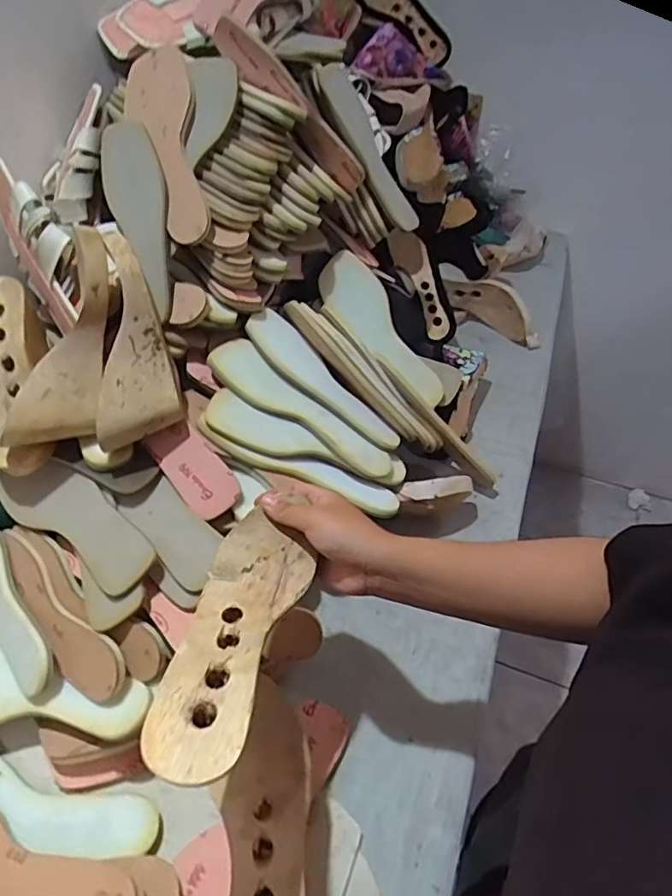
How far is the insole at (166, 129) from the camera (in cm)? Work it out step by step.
Edge pixels: (151, 50), (180, 245)
True span ≈ 22.4 cm
Span in pixels = √((180 − 151)² + (245 − 50)²) = 197 px
Focal length ≈ 550 px
Depth = focal length × true span / span in pixels = 550 × 22.4 / 197 = 62.5 cm
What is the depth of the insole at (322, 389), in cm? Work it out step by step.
Edge pixels: (258, 313), (392, 451)
True span ≈ 23.9 cm
Span in pixels = √((392 − 258)² + (451 − 313)²) = 192 px
Depth = focal length × true span / span in pixels = 550 × 23.9 / 192 = 68.5 cm
